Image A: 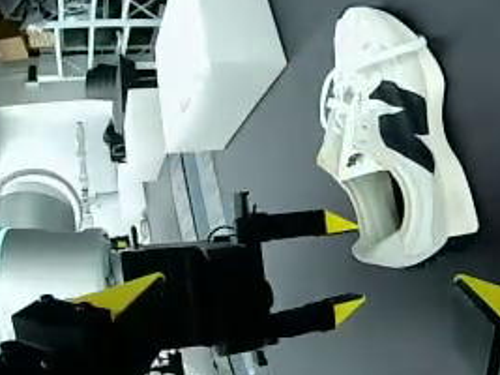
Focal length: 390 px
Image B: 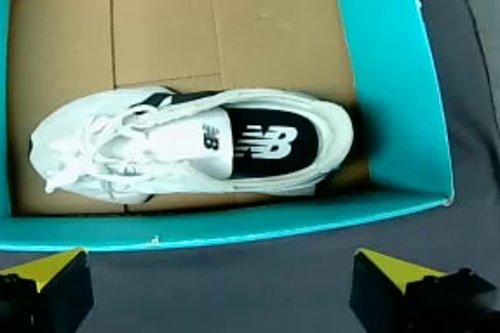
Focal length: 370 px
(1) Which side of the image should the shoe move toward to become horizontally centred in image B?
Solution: right
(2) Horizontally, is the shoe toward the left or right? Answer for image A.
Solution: right
